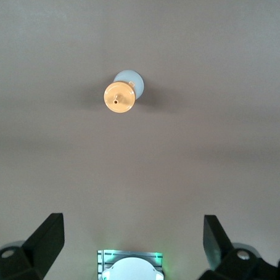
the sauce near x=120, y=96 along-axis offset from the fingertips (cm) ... 25
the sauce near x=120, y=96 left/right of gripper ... left
